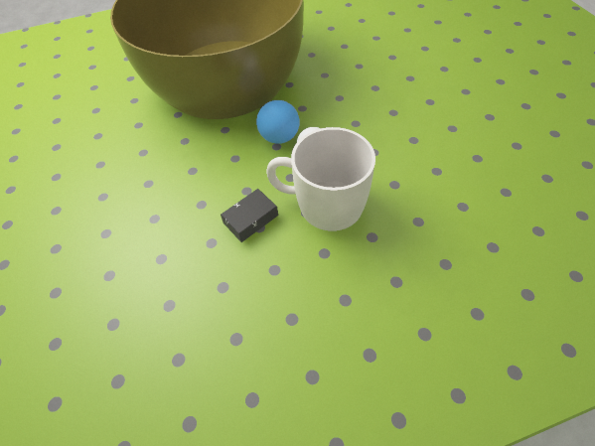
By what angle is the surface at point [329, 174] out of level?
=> Approximately 81 deg
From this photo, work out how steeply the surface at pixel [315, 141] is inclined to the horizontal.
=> Approximately 90 deg
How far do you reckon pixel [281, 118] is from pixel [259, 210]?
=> Approximately 12 centimeters
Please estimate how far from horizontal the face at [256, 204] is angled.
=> Approximately 0 deg
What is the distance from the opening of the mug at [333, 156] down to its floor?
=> Approximately 8 centimeters
